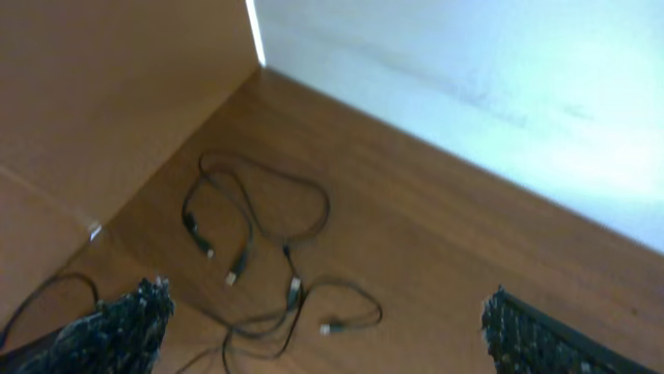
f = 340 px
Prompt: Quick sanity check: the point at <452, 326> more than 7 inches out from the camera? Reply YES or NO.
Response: YES

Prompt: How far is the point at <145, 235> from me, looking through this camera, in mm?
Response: 511 millimetres

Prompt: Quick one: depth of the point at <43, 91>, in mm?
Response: 362 millimetres

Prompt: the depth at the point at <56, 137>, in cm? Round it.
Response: 40 centimetres

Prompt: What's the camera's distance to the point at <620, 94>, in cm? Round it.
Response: 38 centimetres

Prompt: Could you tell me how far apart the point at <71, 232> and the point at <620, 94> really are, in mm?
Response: 725 millimetres

